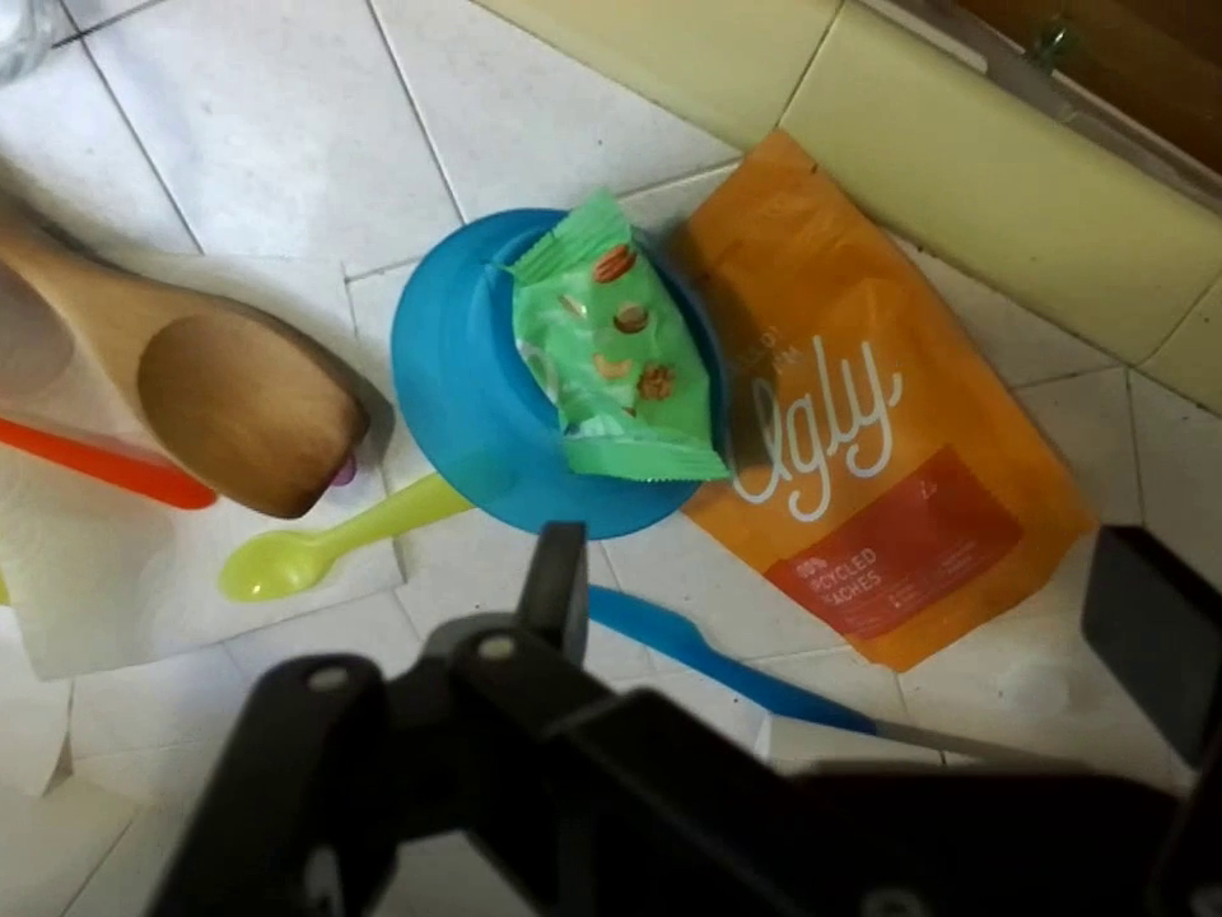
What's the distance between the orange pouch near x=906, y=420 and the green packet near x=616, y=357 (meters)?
0.107 m.
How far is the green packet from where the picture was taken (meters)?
0.297 m.
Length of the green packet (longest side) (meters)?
0.094 m.
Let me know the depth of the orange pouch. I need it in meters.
0.328 m.
